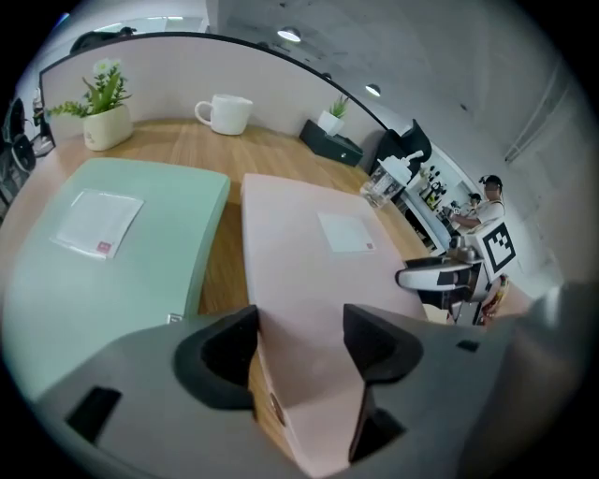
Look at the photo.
From the lens, point (327, 268) is about 11.9 cm away.
Seen from the camera, point (195, 283) lies at a depth of 8.1 cm.
Comparing point (389, 295) with point (282, 316), the nearer to the camera is point (282, 316).
Measured from the camera, the closer of point (263, 247) and point (413, 254) is point (263, 247).
Going straight from point (304, 175) to point (413, 254) covers 39.0 cm.
Relative to the camera, point (304, 175) sits at a depth of 31.4 cm.
